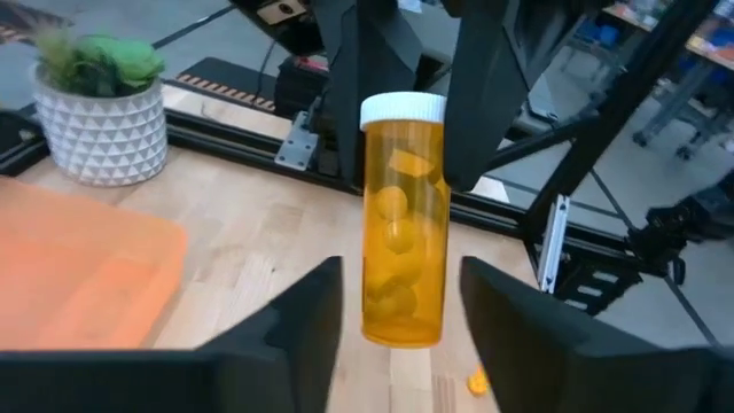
Operator: What's the overall length of the orange medicine bottle?
Robot: 6.2 cm
Operator: How wide should I open the fingers to get around the orange medicine bottle?
Robot: 2.1 cm
